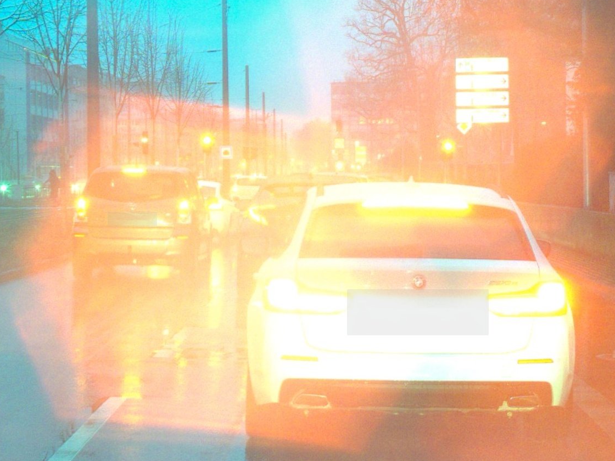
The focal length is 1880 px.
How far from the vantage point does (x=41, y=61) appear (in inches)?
1616

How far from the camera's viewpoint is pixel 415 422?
9.88 m

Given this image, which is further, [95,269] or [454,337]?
[95,269]

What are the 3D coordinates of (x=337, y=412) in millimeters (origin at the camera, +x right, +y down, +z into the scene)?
(157, 938, 9755)

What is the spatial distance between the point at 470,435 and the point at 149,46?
42706 millimetres

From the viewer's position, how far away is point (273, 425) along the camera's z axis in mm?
9693

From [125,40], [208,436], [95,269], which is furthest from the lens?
[125,40]

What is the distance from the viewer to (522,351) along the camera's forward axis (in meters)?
9.77

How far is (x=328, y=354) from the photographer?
976cm

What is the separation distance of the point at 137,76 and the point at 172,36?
35.4ft

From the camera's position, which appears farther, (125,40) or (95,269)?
(125,40)

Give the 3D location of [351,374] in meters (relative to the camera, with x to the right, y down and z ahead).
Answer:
(0.23, 0.74, 9.70)

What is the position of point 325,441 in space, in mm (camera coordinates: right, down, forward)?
(95, 1080, 9703)

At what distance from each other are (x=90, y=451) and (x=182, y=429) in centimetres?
64

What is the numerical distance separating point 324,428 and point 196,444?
0.68 m

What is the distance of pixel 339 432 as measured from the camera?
9.72 meters

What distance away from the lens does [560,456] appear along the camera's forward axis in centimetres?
968

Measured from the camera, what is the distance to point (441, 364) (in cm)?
972

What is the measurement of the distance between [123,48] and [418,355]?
42055 mm

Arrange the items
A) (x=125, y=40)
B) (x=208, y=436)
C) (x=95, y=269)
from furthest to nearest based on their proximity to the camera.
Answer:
1. (x=125, y=40)
2. (x=95, y=269)
3. (x=208, y=436)

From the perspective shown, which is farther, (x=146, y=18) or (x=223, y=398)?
(x=146, y=18)

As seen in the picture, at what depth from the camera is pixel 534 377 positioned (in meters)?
9.71

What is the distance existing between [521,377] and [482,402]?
24 cm
